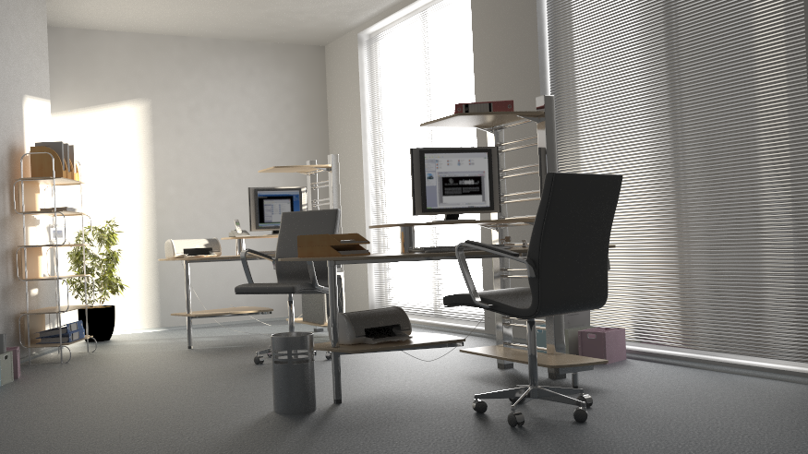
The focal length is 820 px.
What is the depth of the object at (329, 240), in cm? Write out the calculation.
Edge pixels: (297, 240), (365, 238)
Physical span ~ 35.7 cm
Span in the image = sqrt((365 - 297)**2 + (240 - 238)**2) = 68 px
Depth = focal length * physical span / span in the image = 820 * 35.7 / 68 = 430.5 cm
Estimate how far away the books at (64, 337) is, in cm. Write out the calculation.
Edge pixels: (38, 336), (83, 335)
Physical span ~ 35.1 cm
Span in the image = sqrt((83 - 38)**2 + (336 - 335)**2) = 45 px
Depth = focal length * physical span / span in the image = 820 * 35.1 / 45 = 639.6 cm
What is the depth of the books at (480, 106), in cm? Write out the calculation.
Edge pixels: (454, 109), (513, 105)
Physical span ~ 33.5 cm
Span in the image = sqrt((513 - 454)**2 + (109 - 105)**2) = 59 px
Depth = focal length * physical span / span in the image = 820 * 33.5 / 59 = 465.6 cm
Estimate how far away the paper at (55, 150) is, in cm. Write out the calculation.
Edge pixels: (35, 143), (67, 168)
Physical span ~ 31.4 cm
Span in the image = sqrt((67 - 35)**2 + (168 - 143)**2) = 41 px
Depth = focal length * physical span / span in the image = 820 * 31.4 / 41 = 628.0 cm
